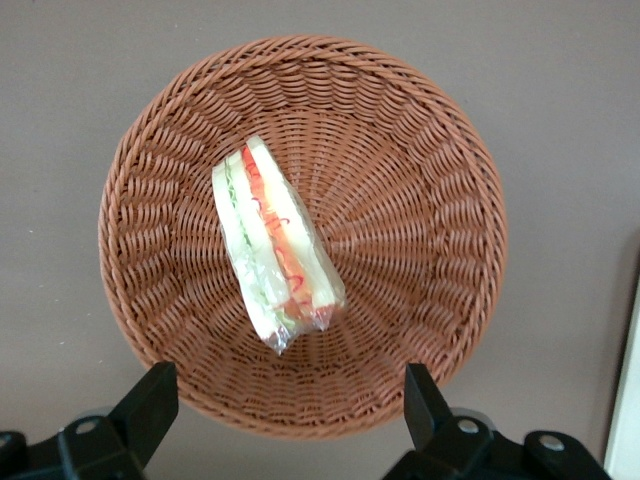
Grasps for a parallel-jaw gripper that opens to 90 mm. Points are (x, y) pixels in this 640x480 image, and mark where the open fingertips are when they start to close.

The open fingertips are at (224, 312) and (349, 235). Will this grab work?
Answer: Yes

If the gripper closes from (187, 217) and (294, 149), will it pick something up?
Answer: No

